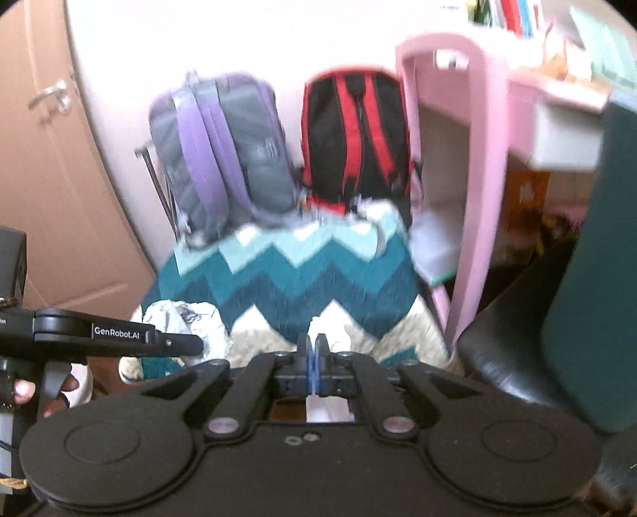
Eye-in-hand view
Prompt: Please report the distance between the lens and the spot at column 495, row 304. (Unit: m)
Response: 0.358m

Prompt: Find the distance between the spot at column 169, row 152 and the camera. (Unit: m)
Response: 0.598m

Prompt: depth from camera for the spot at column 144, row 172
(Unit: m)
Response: 0.827m

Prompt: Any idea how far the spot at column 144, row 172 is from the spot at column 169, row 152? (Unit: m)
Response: 0.321m

